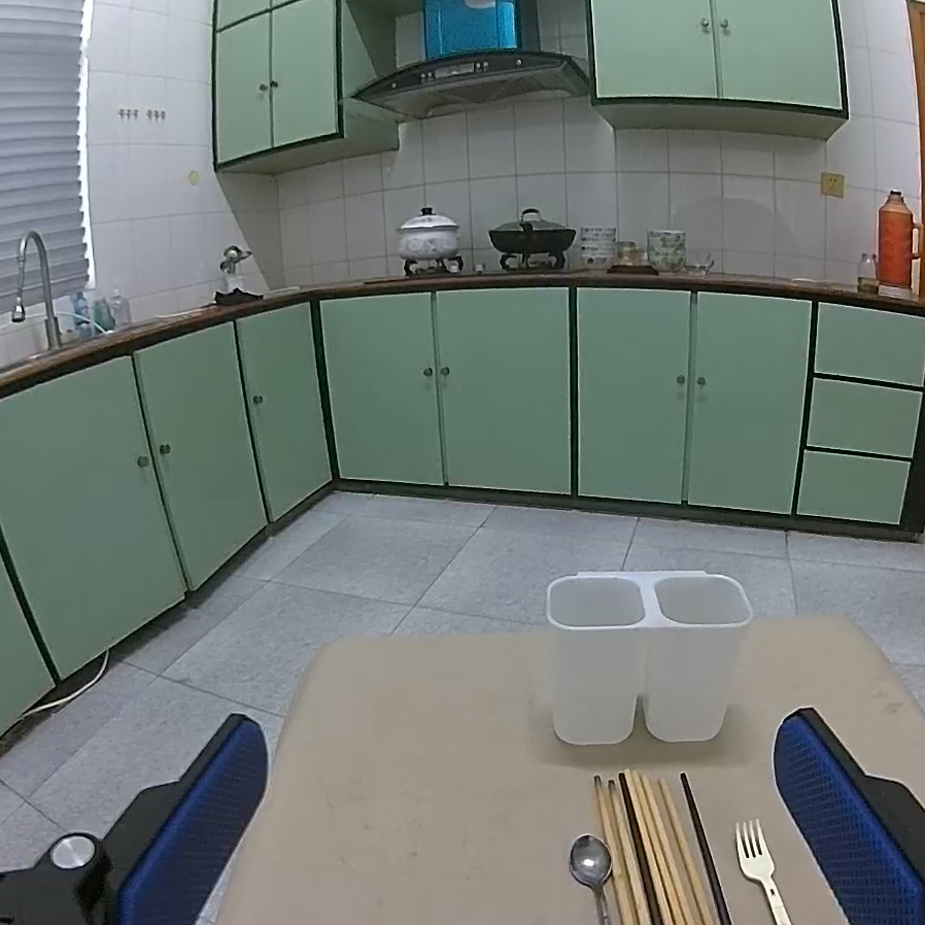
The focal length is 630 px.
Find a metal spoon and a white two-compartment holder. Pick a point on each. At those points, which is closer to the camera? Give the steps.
Metal spoon: at (591, 862), depth ≈ 38.7 cm
White two-compartment holder: at (660, 635), depth ≈ 43.9 cm
Comparison: 38.7 < 43.9
Answer: metal spoon
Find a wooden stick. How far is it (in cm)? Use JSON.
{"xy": [603, 797], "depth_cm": 44.3}
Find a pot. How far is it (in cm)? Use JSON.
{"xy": [425, 235], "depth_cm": 207.3}
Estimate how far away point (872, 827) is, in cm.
7.4
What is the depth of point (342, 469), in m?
2.377
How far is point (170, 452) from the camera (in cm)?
150.4
